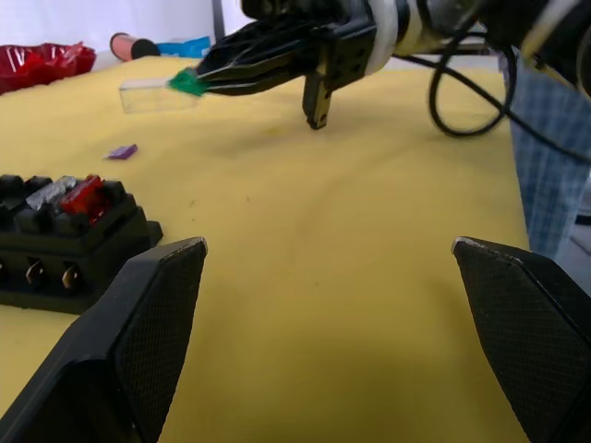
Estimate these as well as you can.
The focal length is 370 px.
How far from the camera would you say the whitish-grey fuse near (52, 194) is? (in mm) The depth of the whitish-grey fuse near (52, 194) is 134 mm.
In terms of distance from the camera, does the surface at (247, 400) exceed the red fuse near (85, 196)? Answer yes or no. No.
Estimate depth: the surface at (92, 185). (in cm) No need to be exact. The surface at (92, 185) lies at roughly 13 cm from the camera.
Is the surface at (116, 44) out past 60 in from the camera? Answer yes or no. No.
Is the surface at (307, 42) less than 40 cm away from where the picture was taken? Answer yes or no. Yes.
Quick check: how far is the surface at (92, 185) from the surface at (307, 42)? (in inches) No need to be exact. The segment joining the surface at (92, 185) and the surface at (307, 42) has a length of 5 in.
